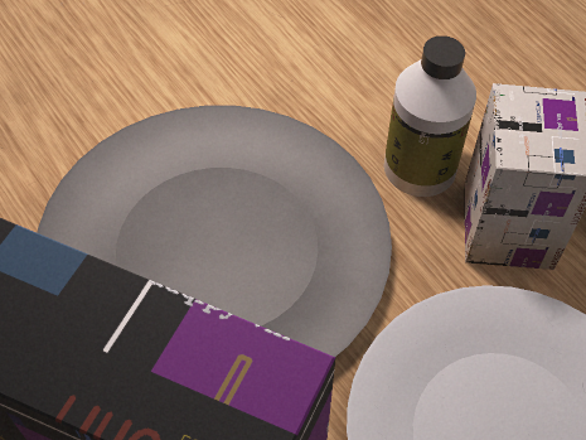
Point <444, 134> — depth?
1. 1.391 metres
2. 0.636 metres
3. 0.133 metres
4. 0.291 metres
2.

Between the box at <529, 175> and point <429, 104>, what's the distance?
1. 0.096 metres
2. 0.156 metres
1.

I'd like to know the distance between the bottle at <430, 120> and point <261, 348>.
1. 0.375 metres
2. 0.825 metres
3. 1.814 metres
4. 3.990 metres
1.

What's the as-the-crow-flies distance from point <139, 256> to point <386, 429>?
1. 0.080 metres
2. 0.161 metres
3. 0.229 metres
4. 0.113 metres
3.

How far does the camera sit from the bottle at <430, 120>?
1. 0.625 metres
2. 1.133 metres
1.

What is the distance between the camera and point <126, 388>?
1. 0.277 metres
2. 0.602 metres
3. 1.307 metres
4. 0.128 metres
1.

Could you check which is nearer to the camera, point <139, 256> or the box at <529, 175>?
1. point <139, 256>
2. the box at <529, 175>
2.

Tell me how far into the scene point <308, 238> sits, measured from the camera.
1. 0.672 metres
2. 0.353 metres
1.

